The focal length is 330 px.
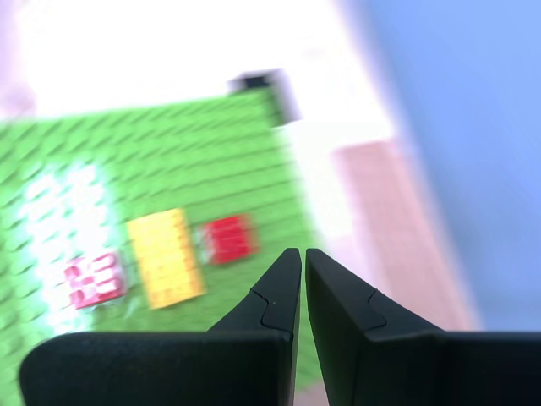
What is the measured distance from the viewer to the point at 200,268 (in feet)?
0.87

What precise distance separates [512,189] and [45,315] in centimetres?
41.9

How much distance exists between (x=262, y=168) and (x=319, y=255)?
207mm

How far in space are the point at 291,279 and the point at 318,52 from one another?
0.33 meters

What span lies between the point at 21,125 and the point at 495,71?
423 mm

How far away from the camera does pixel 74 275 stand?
0.716 feet

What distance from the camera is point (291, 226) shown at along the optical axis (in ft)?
0.98

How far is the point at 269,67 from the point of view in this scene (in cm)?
32.9

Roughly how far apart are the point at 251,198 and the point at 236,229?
4.1cm

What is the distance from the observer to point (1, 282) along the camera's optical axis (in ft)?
0.72

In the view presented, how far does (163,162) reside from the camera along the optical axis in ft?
0.90

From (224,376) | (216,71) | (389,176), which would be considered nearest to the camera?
(224,376)

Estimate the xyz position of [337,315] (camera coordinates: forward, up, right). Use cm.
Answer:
(7.1, -2.4, 1.3)

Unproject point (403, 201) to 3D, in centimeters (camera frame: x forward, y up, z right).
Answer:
(34.5, 0.1, 13.2)

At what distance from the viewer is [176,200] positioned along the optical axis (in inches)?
10.63

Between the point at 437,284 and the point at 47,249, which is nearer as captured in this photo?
the point at 47,249

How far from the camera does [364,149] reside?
1.129 ft

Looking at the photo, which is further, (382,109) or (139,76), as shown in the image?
(382,109)

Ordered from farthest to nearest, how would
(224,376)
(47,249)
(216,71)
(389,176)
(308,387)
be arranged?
(389,176), (216,71), (308,387), (47,249), (224,376)

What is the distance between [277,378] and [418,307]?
0.33 metres

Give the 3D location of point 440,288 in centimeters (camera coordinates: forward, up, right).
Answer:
(33.6, -8.6, 16.7)

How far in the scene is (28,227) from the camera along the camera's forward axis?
23.2 cm

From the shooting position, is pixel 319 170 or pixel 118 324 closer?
pixel 118 324
